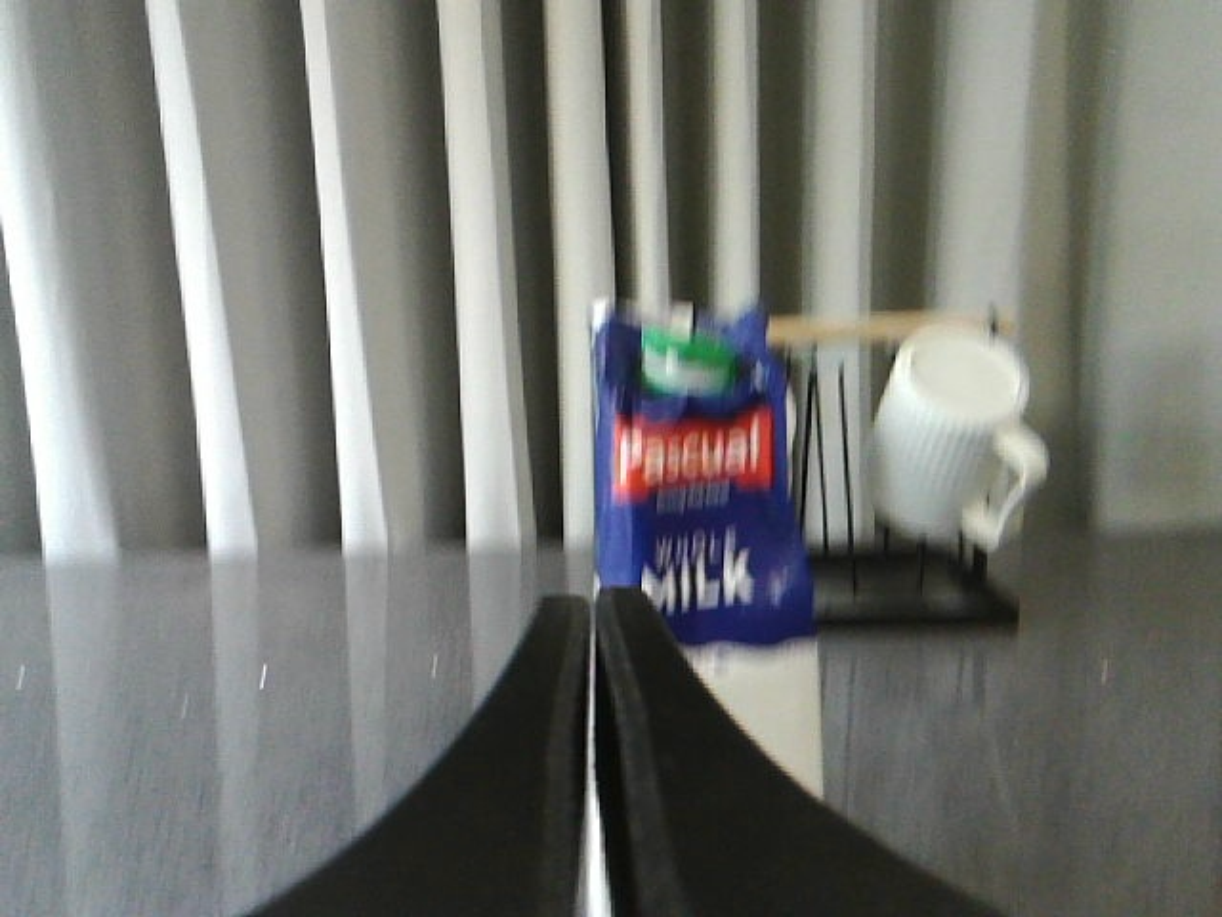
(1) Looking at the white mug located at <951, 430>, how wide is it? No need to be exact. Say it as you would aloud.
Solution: Ten centimetres
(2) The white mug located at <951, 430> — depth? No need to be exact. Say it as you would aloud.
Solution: Fifty-three centimetres
